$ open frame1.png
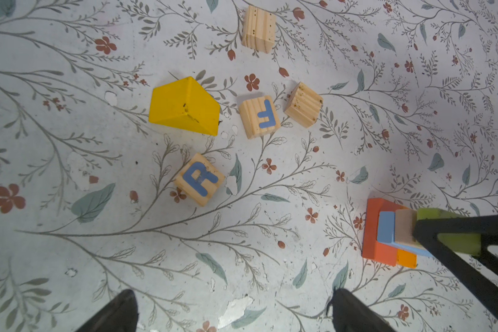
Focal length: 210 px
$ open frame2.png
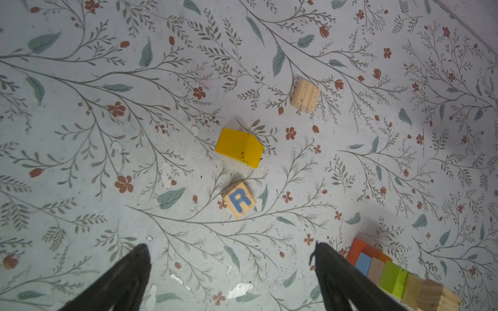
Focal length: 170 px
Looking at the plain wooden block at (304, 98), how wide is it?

1.4 inches.

